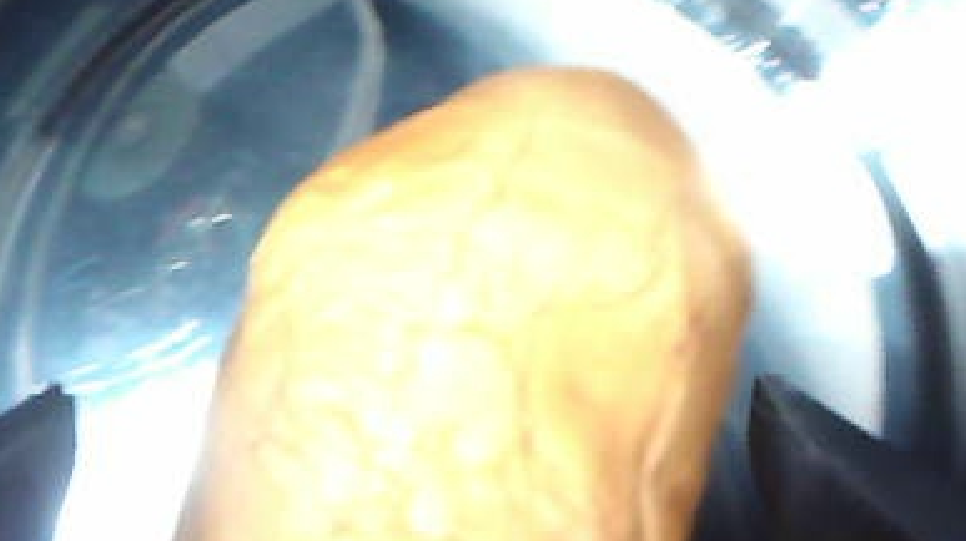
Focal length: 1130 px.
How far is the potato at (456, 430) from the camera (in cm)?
9.6
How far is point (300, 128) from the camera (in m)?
0.17
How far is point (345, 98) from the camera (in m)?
0.17
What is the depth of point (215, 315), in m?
0.17
